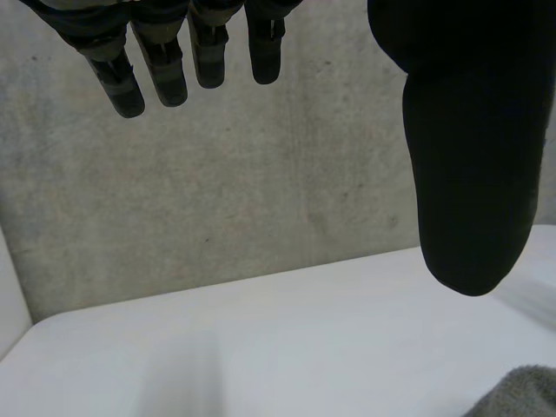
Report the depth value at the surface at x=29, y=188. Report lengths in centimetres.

It's 61 centimetres away.

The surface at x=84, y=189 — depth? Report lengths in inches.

It's 25 inches away.

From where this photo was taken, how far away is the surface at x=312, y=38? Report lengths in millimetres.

About 653 millimetres from the camera.

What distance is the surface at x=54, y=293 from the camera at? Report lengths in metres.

Roughly 0.66 metres from the viewpoint.

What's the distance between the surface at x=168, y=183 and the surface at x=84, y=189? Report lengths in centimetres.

It comes to 15 centimetres.

